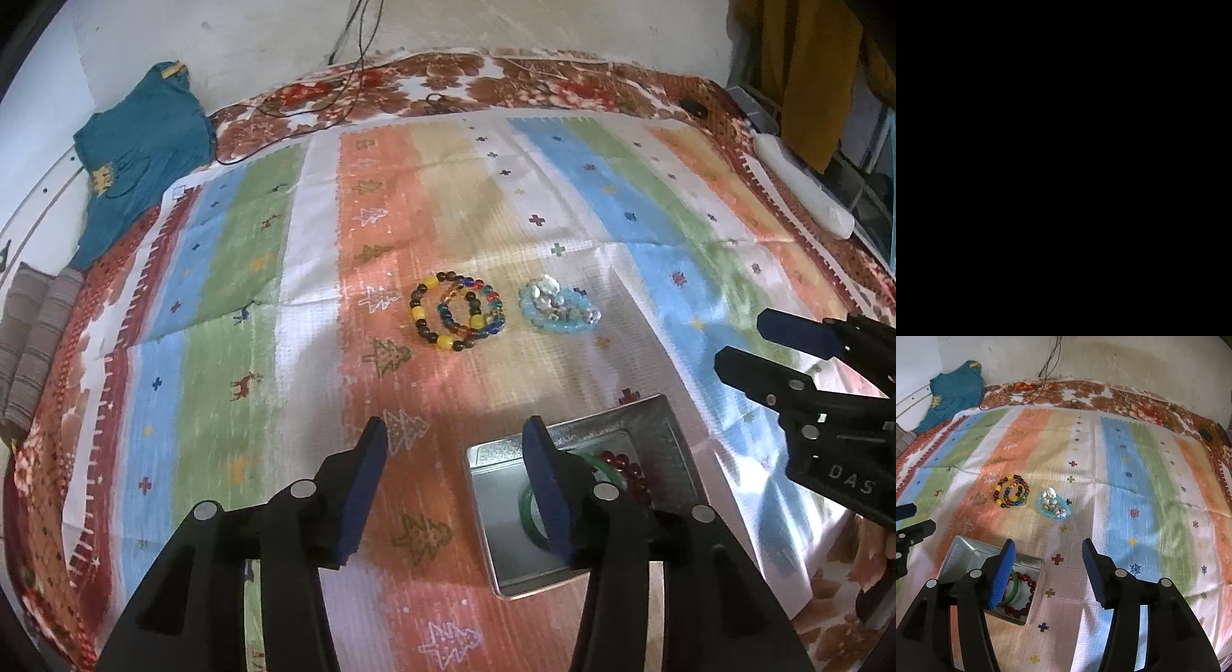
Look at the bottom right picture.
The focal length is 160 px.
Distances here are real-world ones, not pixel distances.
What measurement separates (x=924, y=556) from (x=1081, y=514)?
0.335 m

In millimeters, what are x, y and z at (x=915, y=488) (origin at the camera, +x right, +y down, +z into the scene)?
(-446, -49, 322)

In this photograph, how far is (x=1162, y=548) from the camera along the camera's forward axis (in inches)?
10.42

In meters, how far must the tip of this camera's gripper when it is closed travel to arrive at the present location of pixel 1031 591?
0.134

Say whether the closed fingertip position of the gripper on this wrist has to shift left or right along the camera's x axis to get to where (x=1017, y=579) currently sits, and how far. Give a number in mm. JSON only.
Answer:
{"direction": "left", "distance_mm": 59}

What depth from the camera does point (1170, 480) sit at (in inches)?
14.77

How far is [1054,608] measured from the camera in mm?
198

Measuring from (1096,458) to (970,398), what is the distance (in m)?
0.788

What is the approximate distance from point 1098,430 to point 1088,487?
0.273m

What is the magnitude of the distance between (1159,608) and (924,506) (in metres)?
0.467

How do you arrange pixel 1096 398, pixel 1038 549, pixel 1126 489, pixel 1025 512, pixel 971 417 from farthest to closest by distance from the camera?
pixel 1096 398
pixel 971 417
pixel 1126 489
pixel 1025 512
pixel 1038 549

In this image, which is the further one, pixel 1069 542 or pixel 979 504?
pixel 979 504

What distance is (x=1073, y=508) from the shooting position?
310 millimetres

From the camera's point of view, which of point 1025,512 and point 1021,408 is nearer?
point 1025,512

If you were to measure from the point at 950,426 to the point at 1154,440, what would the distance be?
888 mm

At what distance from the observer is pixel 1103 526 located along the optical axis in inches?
11.30

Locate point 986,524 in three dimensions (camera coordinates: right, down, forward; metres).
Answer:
(-0.150, 0.040, 0.282)

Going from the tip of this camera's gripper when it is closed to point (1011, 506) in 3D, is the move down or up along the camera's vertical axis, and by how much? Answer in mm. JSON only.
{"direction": "up", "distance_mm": 33}

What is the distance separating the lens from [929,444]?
47.1 cm

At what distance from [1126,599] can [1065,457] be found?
14.42 inches

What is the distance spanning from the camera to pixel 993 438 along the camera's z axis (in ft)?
1.456

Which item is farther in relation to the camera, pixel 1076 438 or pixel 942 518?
pixel 1076 438

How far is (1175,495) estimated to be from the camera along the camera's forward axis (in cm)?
34.3

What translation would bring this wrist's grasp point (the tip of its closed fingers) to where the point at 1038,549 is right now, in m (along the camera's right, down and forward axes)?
(-0.033, 0.040, 0.133)

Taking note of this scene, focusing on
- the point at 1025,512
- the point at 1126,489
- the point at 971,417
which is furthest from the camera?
the point at 971,417

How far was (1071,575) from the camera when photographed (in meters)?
0.232

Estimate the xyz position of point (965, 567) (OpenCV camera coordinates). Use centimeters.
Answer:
(-16.4, 10.7, 21.5)
